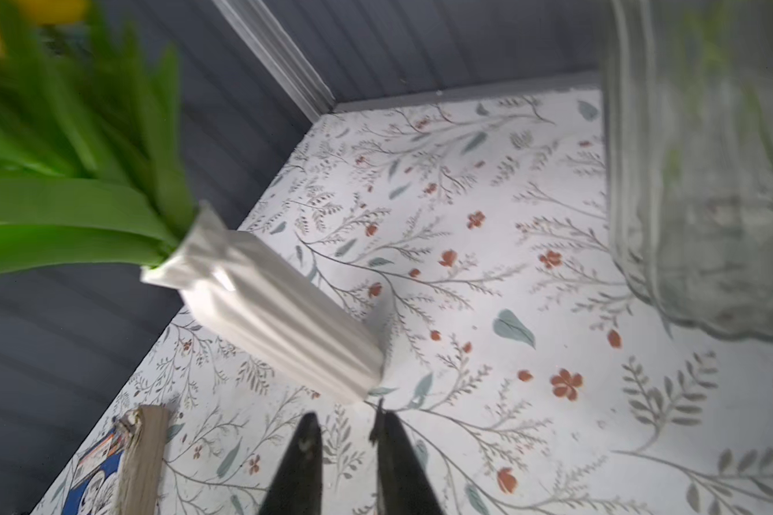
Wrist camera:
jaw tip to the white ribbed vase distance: 14.1 centimetres
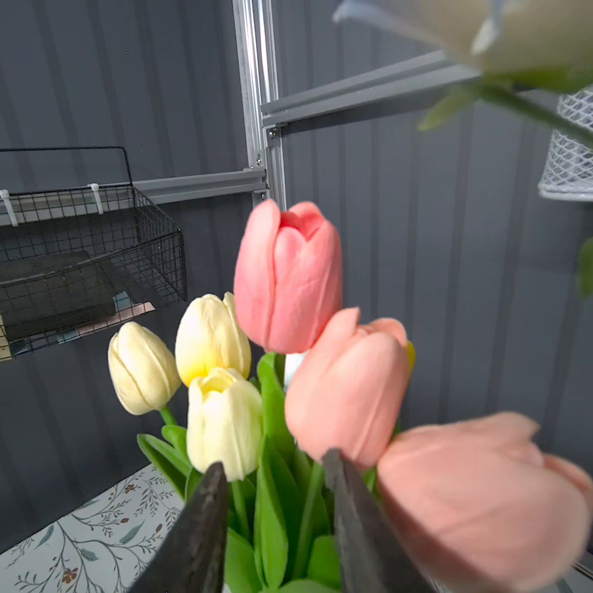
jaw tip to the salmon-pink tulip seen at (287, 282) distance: 5.3 centimetres
